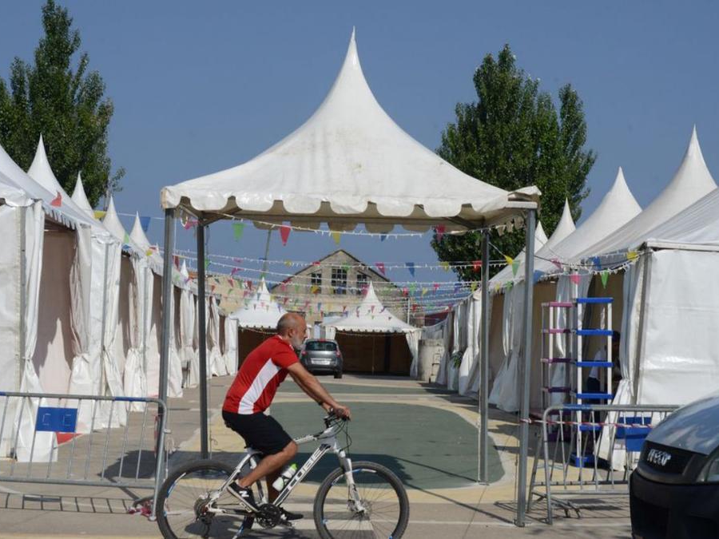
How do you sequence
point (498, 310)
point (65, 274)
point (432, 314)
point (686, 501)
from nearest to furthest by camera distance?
point (686, 501) < point (65, 274) < point (498, 310) < point (432, 314)

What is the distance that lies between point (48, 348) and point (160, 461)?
6806 millimetres

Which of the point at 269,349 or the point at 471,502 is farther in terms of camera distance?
the point at 471,502

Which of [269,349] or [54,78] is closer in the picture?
[269,349]

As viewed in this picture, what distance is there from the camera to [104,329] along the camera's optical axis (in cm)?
1673

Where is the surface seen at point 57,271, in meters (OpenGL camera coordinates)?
(-4.38, -0.03, -15.83)

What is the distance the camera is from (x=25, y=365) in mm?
12528

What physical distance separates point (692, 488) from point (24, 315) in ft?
28.9

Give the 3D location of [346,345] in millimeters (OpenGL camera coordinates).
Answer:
(-689, -3977, -56832)

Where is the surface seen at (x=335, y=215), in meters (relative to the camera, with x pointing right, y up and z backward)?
(-0.25, 0.58, -11.61)

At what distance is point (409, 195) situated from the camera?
34.0 ft

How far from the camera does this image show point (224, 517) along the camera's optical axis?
8026mm

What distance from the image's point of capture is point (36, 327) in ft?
43.0

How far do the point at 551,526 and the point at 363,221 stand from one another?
3921mm

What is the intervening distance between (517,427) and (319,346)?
24964 mm

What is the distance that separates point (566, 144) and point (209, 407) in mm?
27541

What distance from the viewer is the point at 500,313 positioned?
88.2 ft

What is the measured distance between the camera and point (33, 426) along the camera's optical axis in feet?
40.3

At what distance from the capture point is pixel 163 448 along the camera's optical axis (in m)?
9.43

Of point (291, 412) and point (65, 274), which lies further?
point (291, 412)

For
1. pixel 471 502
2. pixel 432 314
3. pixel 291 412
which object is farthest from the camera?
pixel 432 314

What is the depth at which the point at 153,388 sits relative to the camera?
23.0m

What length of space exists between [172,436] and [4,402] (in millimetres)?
4272
